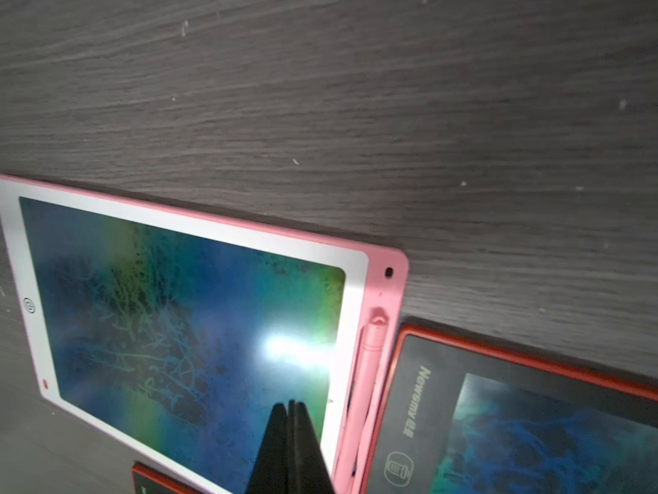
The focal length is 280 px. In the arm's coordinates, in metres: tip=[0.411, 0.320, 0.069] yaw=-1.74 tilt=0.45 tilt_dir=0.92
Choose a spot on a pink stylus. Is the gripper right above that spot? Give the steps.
Pink stylus: pixel (373, 335)
Where the gripper would land: (338, 340)
Error right in the image ≈ 0.016 m
Error up in the image ≈ 0.006 m
Image right, in the arm's axes = (cos(yaw), sin(yaw)) = (cos(-1.74), sin(-1.74)) = (-0.168, -0.986)
Image up, in the arm's axes = (-sin(yaw), cos(yaw)) = (0.986, -0.168)
Move = error right * image right + error up * image up = 0.016 * (-0.168, -0.986) + 0.006 * (0.986, -0.168) = (0.003, -0.017) m
Goal = tip + move = (0.411, 0.320) + (0.003, -0.017) = (0.414, 0.303) m
Length of the move = sqrt(0.003^2 + (-0.017)^2) = 0.017 m
Lined up (within 0.02 m)? 0.017 < 0.02, so yes
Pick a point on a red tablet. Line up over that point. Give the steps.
Red tablet: pixel (500, 426)
Where the gripper would land: (338, 340)
Error right in the image ≈ 0.070 m
Error up in the image ≈ -0.024 m
Image right, in the arm's axes = (cos(yaw), sin(yaw)) = (cos(-1.74), sin(-1.74)) = (-0.168, -0.986)
Image up, in the arm's axes = (-sin(yaw), cos(yaw)) = (0.986, -0.168)
Move = error right * image right + error up * image up = 0.070 * (-0.168, -0.986) + (-0.024) * (0.986, -0.168) = (-0.035, -0.065) m
Goal = tip + move = (0.411, 0.320) + (-0.035, -0.065) = (0.376, 0.255) m
Length of the move = sqrt((-0.035)^2 + (-0.065)^2) = 0.074 m
Lined up before the move (within 0.02 m)? 0.074 >= 0.02, so no
